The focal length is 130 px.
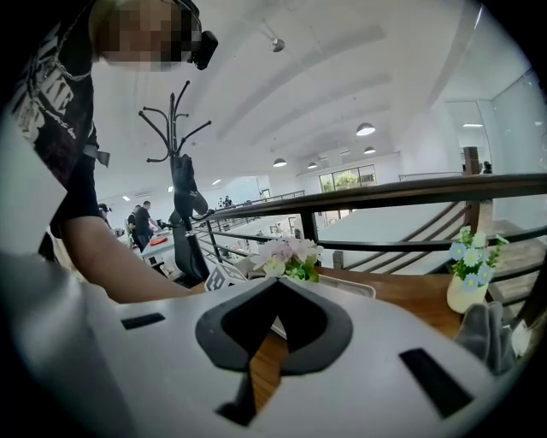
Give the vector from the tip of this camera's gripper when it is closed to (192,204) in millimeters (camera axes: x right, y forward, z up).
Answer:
(-370, 415, 107)

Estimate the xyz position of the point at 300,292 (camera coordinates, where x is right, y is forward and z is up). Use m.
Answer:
(0.016, 0.077, -0.051)

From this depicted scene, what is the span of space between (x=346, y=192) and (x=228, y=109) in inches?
153.36

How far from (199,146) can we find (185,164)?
4.46m

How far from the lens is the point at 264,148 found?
16.707ft

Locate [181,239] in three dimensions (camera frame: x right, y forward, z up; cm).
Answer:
(-94.9, 111.4, -23.1)

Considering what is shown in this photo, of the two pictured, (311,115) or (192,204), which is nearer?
(192,204)

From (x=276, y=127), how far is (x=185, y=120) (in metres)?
2.85

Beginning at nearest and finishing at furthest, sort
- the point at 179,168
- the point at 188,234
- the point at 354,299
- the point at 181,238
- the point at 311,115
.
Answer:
the point at 354,299
the point at 179,168
the point at 188,234
the point at 181,238
the point at 311,115

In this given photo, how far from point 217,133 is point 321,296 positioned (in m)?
4.83

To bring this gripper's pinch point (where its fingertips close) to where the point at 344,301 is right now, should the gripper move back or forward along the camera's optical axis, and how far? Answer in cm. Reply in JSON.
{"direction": "back", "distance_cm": 4.3}

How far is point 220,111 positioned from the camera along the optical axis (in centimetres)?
272.6

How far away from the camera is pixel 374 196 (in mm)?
378

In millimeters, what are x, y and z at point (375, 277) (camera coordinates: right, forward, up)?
(326, 340, -203)

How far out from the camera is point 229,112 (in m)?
2.87

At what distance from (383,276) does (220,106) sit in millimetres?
4127

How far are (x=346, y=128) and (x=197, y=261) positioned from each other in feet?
18.34

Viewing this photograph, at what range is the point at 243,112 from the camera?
3.01m

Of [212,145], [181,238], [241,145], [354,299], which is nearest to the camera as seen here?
[354,299]

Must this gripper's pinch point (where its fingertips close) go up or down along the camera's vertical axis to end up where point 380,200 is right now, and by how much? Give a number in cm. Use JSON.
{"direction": "up", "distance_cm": 10.5}

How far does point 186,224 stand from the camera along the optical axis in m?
0.53

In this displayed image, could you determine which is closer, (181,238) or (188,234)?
(188,234)

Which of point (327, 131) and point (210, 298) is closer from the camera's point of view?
point (210, 298)

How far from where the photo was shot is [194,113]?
2.41m

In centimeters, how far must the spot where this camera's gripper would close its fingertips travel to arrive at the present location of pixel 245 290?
2.9

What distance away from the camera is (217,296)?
71 millimetres

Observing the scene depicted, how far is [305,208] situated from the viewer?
56.5 centimetres
